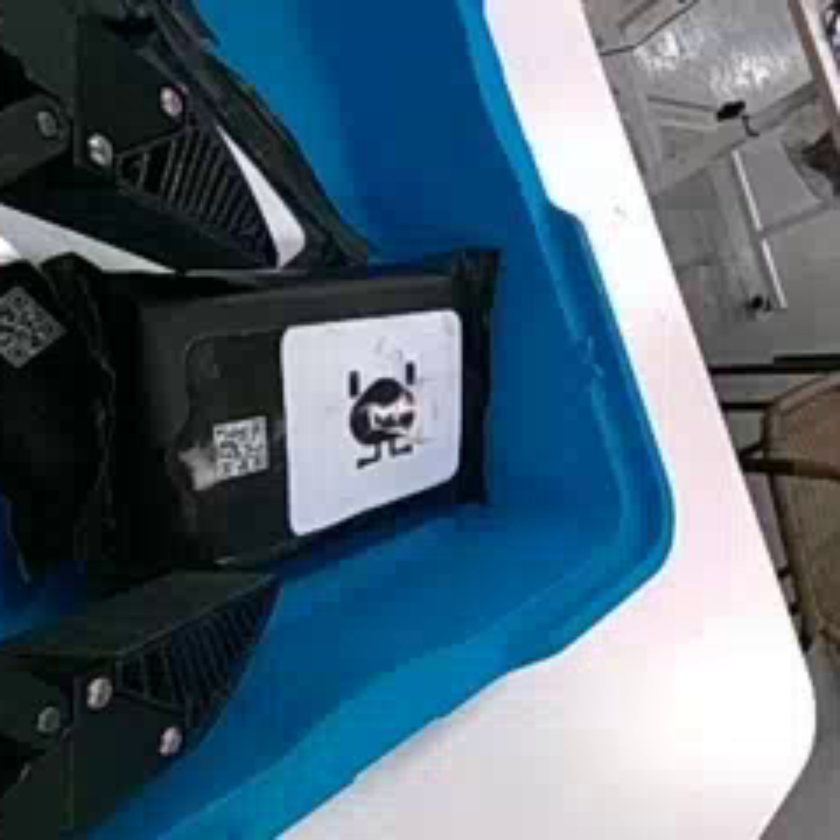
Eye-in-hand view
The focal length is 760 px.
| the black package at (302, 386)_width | 7 cm |
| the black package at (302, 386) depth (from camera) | 19 cm |
